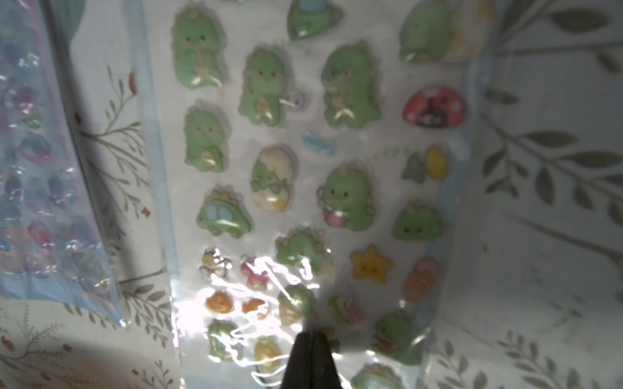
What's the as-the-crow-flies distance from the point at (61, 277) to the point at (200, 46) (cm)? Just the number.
12.8
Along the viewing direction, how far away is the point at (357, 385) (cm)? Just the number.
6.8
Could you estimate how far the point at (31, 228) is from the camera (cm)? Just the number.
12.2
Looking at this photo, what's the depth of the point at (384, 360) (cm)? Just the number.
8.8
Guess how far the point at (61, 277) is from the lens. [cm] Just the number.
12.5
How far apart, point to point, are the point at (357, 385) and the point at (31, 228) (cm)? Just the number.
15.8
